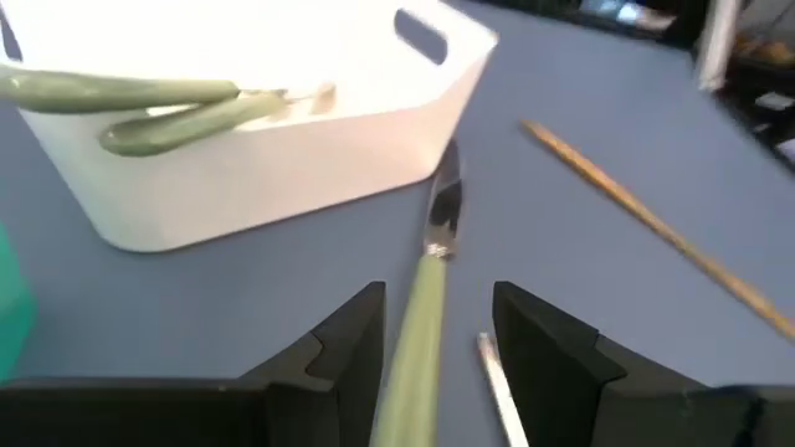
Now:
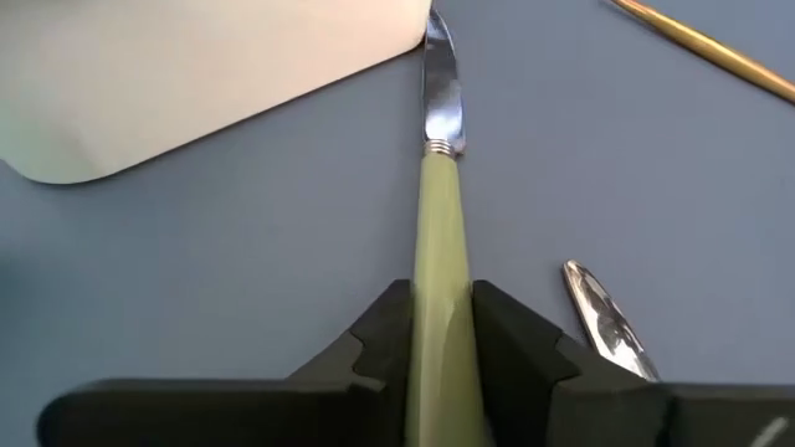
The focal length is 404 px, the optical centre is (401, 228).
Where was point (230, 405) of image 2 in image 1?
on the gripper
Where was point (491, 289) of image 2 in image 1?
on the gripper
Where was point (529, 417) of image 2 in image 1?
on the gripper
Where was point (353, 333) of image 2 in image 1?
on the gripper
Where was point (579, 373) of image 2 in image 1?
on the gripper
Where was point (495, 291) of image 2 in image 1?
on the gripper
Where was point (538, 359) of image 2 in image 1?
on the gripper
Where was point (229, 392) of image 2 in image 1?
on the gripper
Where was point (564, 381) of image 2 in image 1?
on the gripper
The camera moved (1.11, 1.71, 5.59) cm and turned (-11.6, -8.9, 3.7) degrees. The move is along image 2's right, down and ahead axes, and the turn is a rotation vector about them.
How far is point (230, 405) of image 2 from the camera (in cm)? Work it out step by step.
Match in image 1: it moves with the camera, so can't triangulate
Estimated depth ≈ 3.5 cm
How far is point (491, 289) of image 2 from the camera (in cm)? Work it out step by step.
Match in image 1: it moves with the camera, so can't triangulate
Estimated depth ≈ 9.8 cm
